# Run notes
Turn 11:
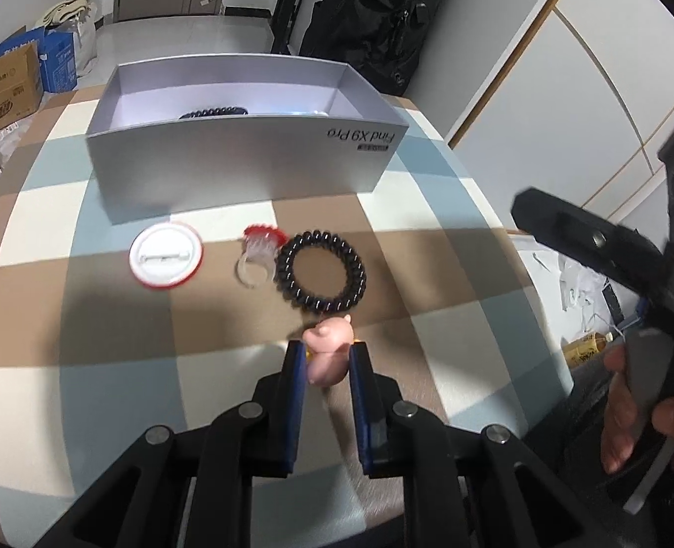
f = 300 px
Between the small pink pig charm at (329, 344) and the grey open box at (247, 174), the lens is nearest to the small pink pig charm.
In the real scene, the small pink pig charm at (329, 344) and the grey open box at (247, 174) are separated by 104 millimetres, point to point.
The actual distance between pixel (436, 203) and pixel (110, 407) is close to 263 millimetres.
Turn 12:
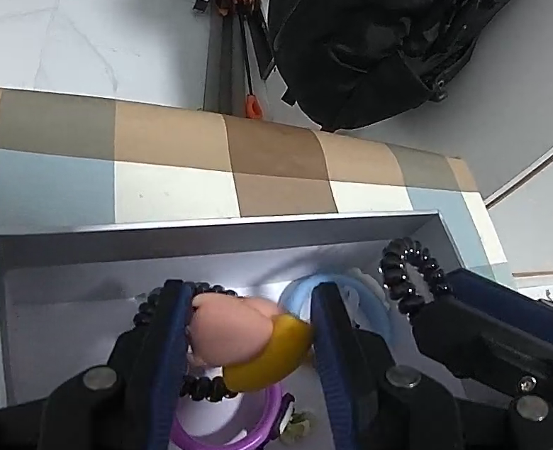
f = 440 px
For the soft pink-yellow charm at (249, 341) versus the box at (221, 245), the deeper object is the box.
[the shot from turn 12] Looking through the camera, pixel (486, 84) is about 439 millimetres away.
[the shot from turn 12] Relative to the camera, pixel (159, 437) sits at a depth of 72 millimetres.
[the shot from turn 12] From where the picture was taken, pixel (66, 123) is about 200 millimetres away.
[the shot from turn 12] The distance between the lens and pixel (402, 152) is 313 millimetres.
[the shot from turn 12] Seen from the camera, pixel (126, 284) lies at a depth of 158 millimetres.
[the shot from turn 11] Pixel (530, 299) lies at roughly 224 millimetres from the camera.
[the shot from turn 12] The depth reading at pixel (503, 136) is 422 millimetres.
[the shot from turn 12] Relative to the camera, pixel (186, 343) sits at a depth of 104 millimetres.
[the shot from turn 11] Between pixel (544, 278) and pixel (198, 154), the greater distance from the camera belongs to pixel (544, 278).
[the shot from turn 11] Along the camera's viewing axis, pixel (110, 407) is 96 millimetres out.
